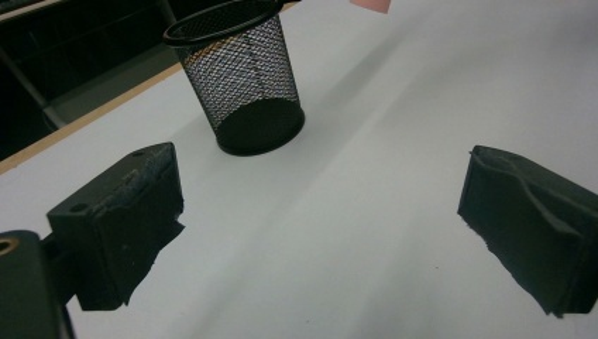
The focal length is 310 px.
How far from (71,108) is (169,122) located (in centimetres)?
145.0

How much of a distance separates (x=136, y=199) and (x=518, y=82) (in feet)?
0.982

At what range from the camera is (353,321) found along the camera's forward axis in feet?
0.459

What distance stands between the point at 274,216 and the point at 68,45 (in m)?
1.809

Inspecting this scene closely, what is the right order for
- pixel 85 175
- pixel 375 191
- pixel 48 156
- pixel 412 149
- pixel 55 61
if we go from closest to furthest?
1. pixel 375 191
2. pixel 412 149
3. pixel 85 175
4. pixel 48 156
5. pixel 55 61

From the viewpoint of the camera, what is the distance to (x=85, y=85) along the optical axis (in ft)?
4.904

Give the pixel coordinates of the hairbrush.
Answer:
[370,4]

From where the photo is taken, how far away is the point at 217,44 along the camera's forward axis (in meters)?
0.201

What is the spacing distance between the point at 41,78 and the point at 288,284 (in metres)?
1.722

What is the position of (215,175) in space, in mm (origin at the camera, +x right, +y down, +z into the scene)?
(-67, 5, 246)

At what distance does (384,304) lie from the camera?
0.468 ft

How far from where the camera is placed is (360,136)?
24.5cm

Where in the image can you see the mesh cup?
[240,78]

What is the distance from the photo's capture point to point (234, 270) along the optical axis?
17.5cm

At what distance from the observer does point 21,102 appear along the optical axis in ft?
4.153

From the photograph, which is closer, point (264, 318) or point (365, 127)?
point (264, 318)

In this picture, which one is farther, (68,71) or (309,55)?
(68,71)

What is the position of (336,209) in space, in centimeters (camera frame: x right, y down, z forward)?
(2.3, 2.5, 19.2)

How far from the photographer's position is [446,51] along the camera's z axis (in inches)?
12.73
